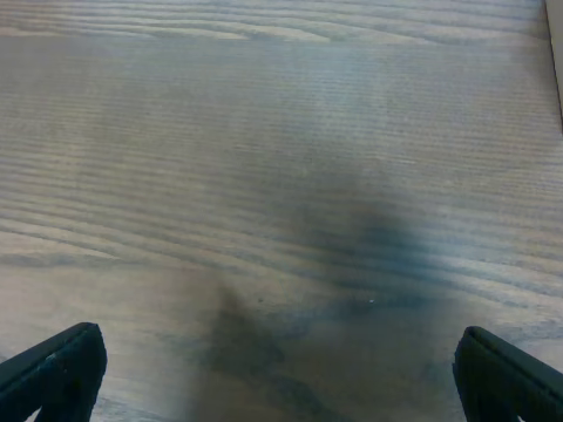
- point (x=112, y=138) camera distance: 280 millimeters.
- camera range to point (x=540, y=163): 232 millimeters.
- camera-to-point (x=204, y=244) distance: 225 millimeters.
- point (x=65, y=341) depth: 83 millimeters.
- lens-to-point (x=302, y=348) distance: 188 millimeters.
